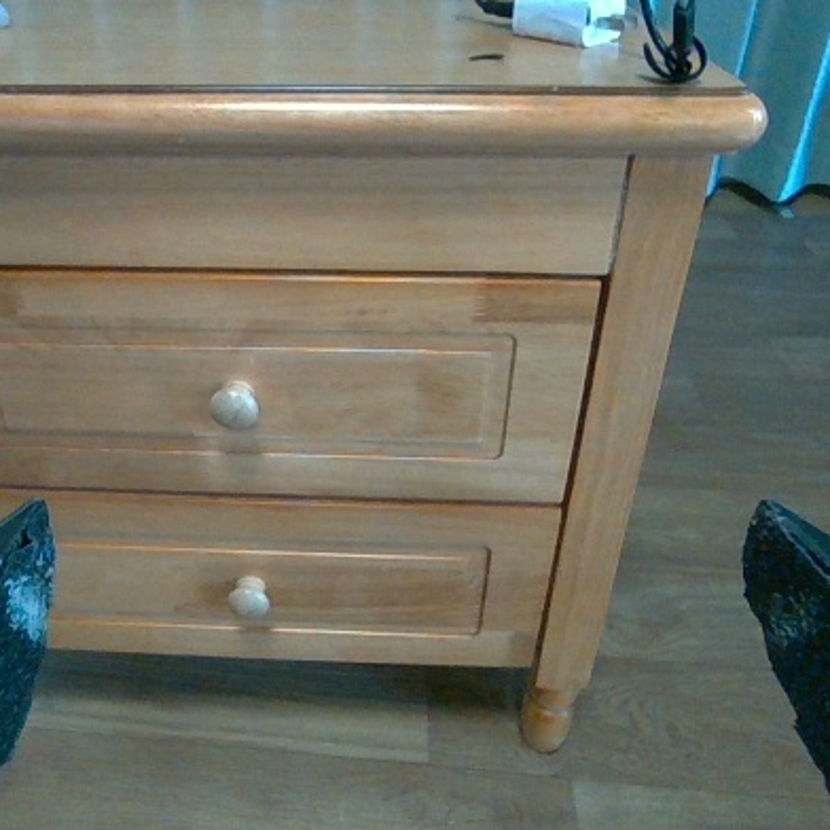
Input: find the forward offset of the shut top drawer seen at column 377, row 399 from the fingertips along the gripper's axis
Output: 0.298 meters.
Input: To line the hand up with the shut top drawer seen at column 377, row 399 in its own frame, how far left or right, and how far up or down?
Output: 0.025 meters right / 0.188 meters down.
